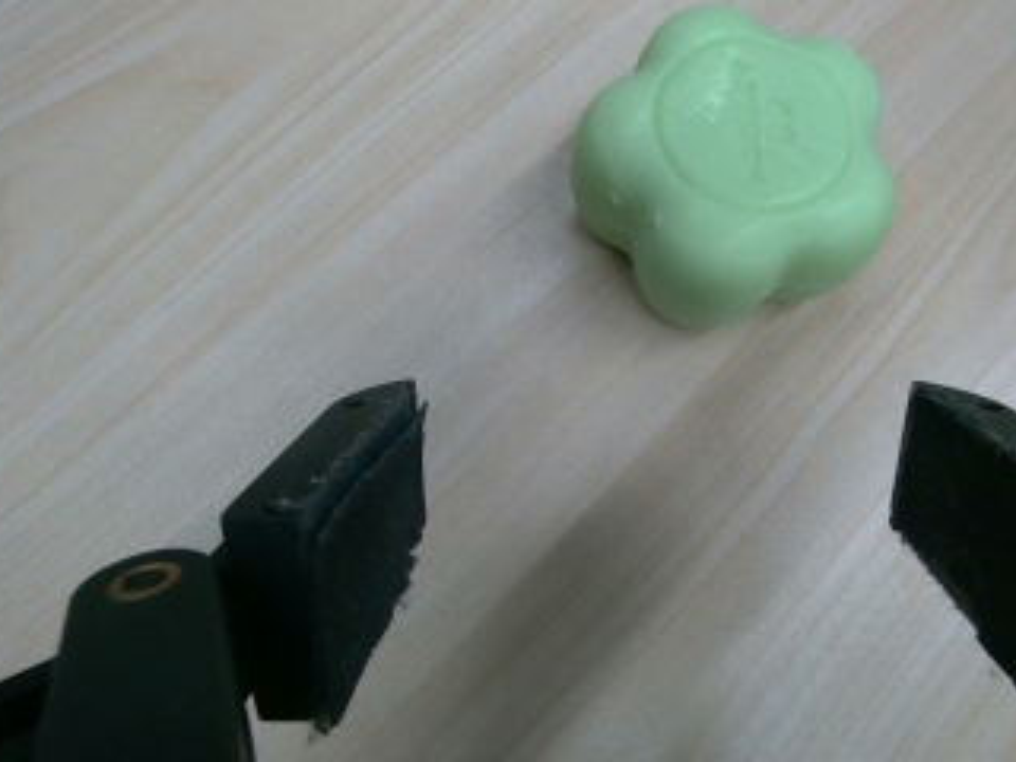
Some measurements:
(1) I'm about to grab the pale green flower-shaped soap bar at pixel (731, 185). How wide is it?
Solution: I'd estimate 6.3 cm.
(2) Find the distance between the pale green flower-shaped soap bar at pixel (731, 185) and the camera.
Solution: About 12.7 cm from the camera.
